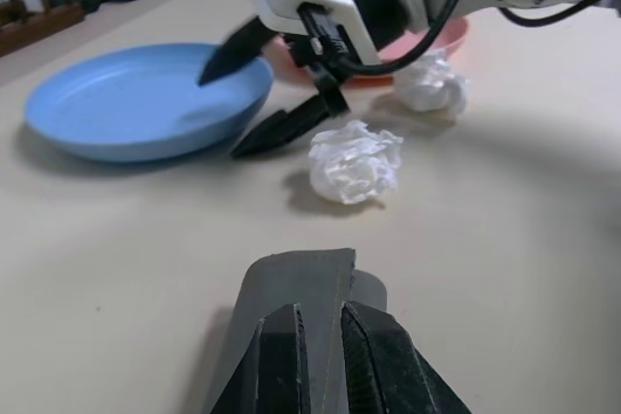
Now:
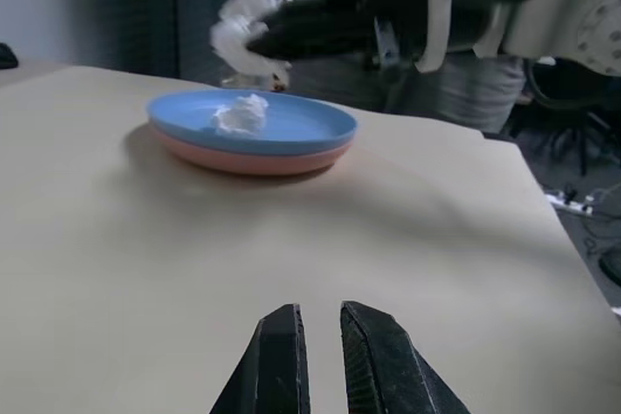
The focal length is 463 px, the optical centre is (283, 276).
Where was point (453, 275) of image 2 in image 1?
[560, 158]
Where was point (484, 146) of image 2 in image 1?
[617, 27]
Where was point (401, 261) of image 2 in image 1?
[509, 148]
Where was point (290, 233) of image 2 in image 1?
[402, 128]
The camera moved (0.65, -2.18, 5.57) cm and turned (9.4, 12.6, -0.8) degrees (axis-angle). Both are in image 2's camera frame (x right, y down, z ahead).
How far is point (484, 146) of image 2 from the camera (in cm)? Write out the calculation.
In image 1: (617, 27)
Lens distortion: small
Corrected for the turn = (617, 27) rotated by (-9.4, -12.6, 0.8) degrees = (469, 143)
Disparity in x = 469 − 484 = -15 px
Pixels from centre = 469 − 283 = 186 px
Depth = (focal length × move right − pixels from centre × move ahead) / disparity = (463 × 0.65 − 186 × 5.57) / (-15) = (300.95 − 1036.02) / (-15) = -735.07 / (-15) = 49.0 cm
